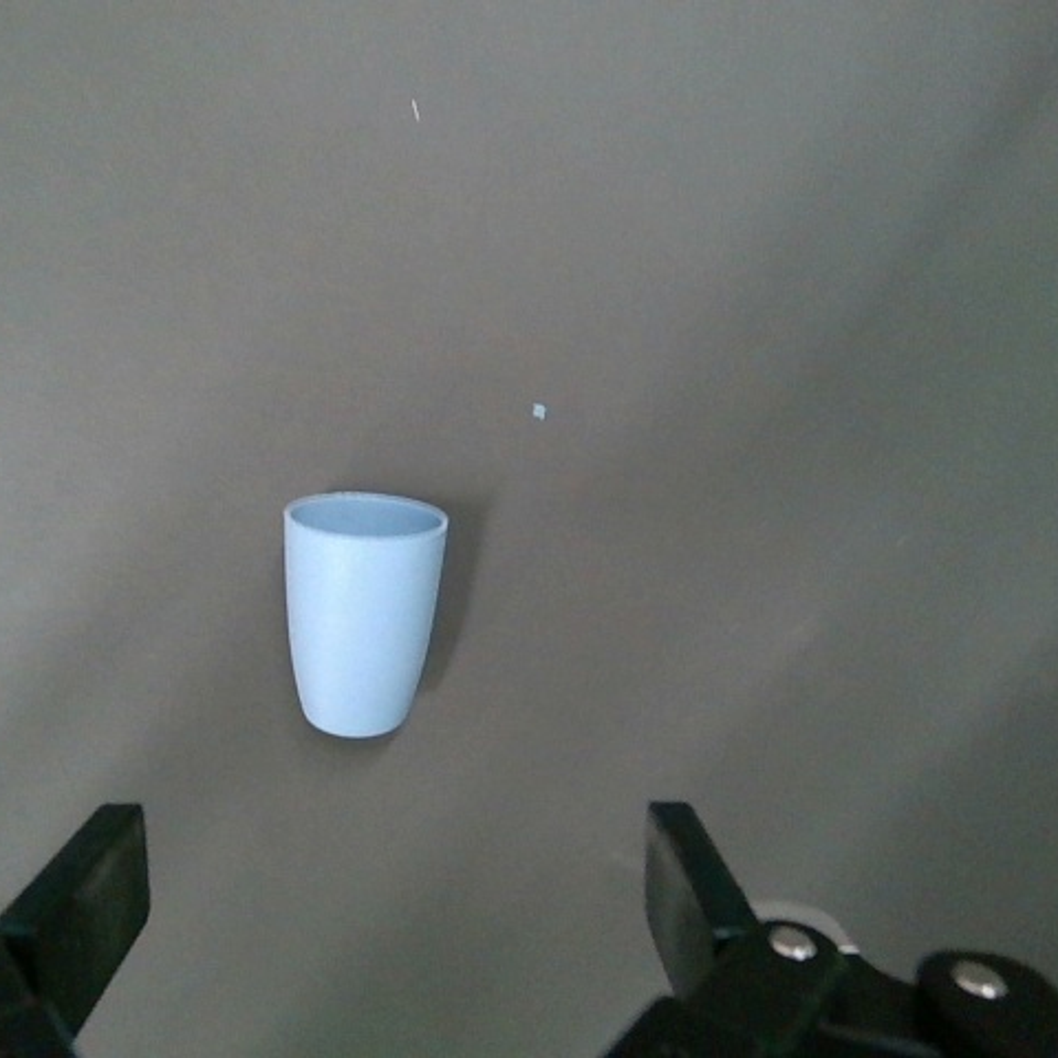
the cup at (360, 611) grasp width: 7 cm
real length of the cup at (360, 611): 13 cm
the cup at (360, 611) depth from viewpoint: 40 cm
